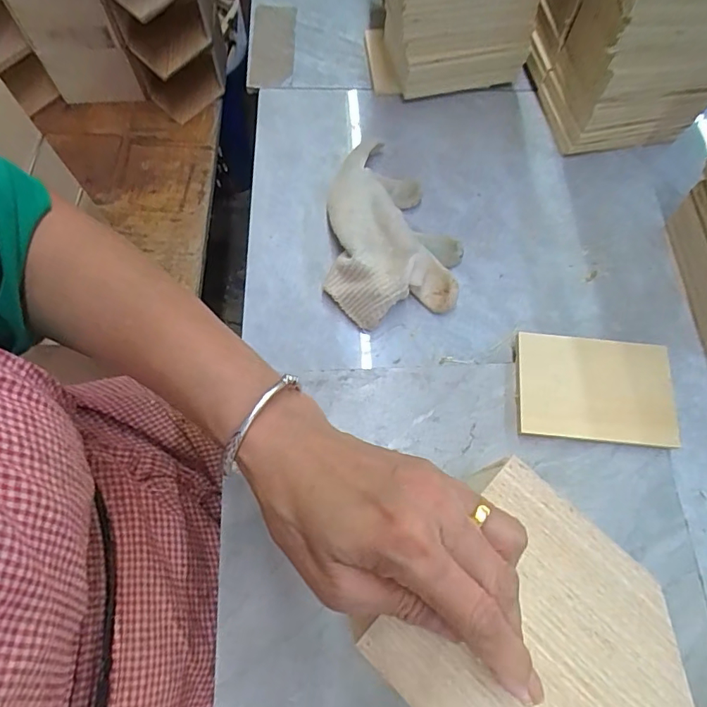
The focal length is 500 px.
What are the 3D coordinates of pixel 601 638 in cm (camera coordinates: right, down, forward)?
(11.4, 13.1, 22.8)

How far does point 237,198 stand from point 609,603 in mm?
1189

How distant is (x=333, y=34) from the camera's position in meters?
0.48

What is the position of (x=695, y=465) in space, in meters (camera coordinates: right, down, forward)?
(0.236, 0.078, 0.344)

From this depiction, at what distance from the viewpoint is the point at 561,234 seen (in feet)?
1.35

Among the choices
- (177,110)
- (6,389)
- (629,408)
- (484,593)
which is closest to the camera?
(484,593)

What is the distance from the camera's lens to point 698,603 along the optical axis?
31.2 centimetres

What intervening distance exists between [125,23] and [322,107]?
0.38m

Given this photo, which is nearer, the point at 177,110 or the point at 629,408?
the point at 629,408

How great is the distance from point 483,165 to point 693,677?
0.40m

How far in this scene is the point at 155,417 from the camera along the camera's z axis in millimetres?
370

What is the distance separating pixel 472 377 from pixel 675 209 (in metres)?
0.24

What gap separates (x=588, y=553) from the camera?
0.24m

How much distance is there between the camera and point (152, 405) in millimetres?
375

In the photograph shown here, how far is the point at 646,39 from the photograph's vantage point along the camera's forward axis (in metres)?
0.32

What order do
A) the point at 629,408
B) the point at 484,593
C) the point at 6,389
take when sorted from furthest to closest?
the point at 629,408 > the point at 6,389 > the point at 484,593

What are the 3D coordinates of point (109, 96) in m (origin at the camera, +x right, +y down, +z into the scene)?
(-0.369, -0.389, 0.753)

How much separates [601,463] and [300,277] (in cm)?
25.6

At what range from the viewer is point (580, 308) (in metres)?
0.39

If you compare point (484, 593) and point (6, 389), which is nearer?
point (484, 593)

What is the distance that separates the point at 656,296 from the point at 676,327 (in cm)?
2.8

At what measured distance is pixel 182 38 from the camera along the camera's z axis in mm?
657

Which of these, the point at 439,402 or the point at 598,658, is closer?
the point at 598,658
